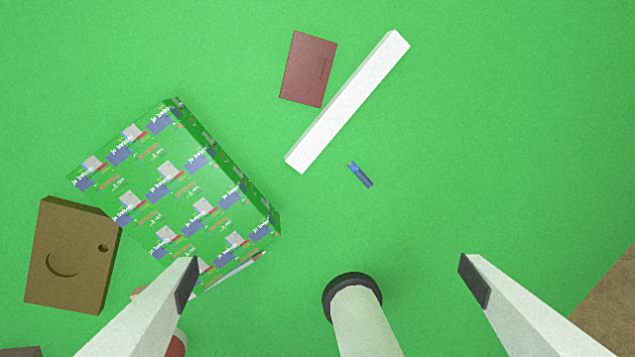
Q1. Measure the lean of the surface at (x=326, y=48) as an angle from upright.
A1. approximately 90°

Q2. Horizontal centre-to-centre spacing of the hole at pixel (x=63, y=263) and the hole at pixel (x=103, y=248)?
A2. approximately 51 millimetres

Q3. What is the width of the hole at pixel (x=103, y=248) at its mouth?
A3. approximately 12 millimetres

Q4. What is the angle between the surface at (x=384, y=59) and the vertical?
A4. approximately 90°

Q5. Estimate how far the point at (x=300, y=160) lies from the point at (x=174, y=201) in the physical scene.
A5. approximately 150 millimetres

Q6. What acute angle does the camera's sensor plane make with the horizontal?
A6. approximately 19°

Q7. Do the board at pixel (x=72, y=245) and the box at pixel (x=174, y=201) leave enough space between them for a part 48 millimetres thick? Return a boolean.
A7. false

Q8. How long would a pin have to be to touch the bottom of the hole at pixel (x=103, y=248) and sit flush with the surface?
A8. approximately 9 millimetres

